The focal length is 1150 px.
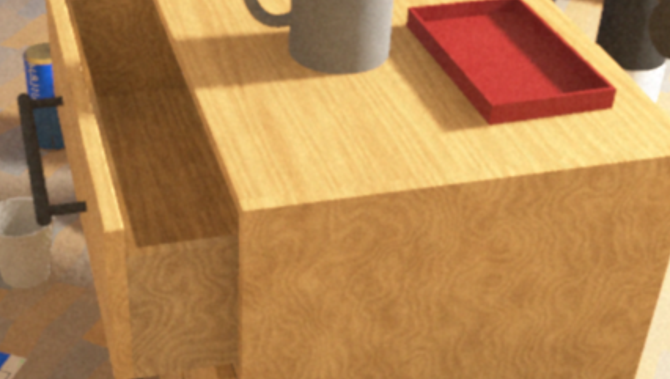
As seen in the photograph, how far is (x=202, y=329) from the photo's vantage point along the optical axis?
735 mm

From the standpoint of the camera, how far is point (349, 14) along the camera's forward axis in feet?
2.578

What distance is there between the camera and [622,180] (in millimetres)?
744

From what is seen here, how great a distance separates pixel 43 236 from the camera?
1.216 metres

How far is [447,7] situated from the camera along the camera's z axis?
2.884ft

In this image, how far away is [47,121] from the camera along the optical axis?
1446 millimetres

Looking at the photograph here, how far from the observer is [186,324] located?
729mm

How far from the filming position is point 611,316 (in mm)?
816
